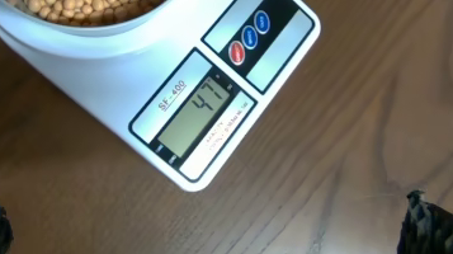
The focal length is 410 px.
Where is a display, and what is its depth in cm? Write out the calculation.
Position in the image: (202, 106)
Edges: (169, 148), (219, 85)
Span in the image = sqrt((219 - 169)^2 + (148 - 85)^2) = 80 px
Actual span ≈ 5.1 cm
Depth = focal length * actual span / span in the image = 410 * 5.1 / 80 = 26.1 cm
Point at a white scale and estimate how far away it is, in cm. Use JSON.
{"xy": [180, 93], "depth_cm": 26.1}
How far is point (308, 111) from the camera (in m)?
0.294
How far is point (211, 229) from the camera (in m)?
0.264
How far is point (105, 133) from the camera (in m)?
0.267
